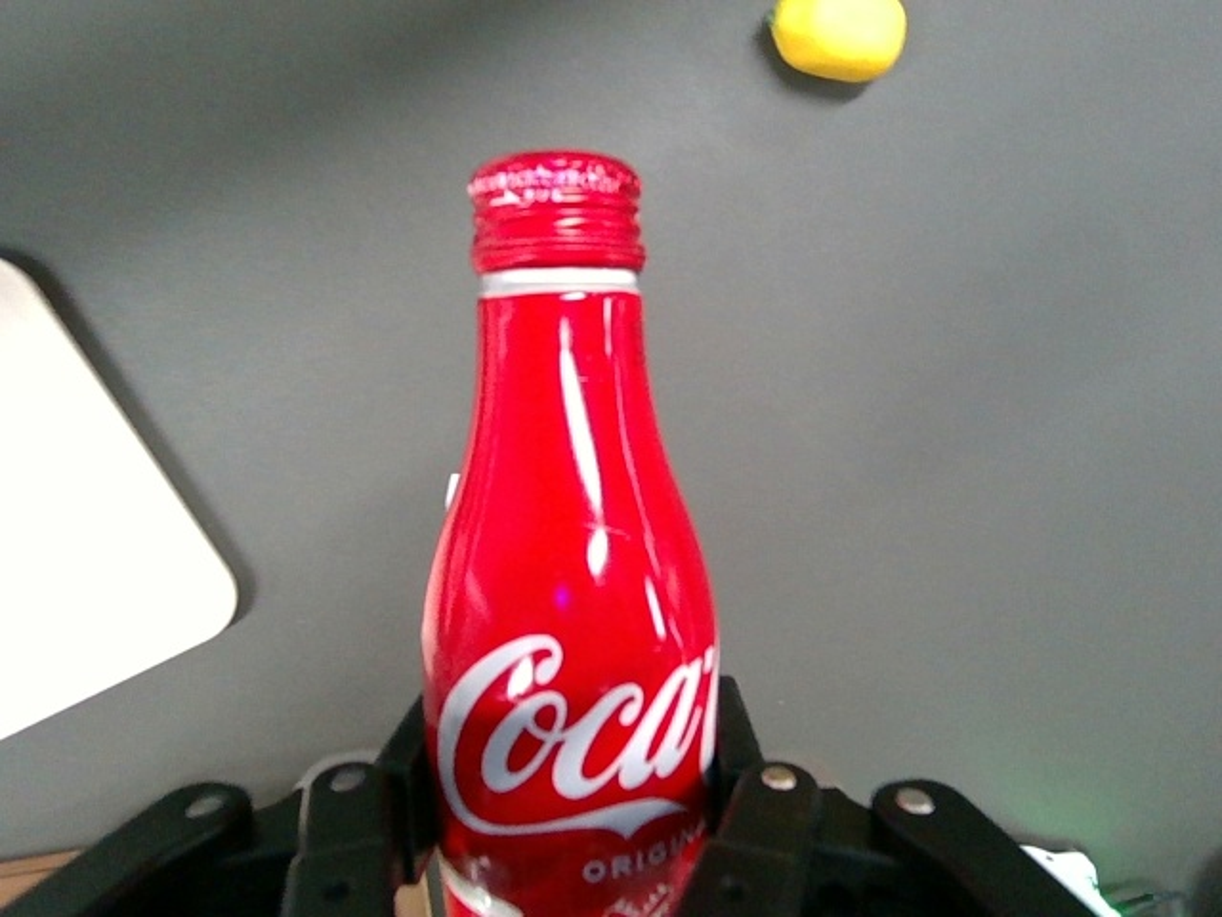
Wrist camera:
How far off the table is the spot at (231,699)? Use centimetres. 0.0 cm
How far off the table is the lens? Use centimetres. 48.3 cm
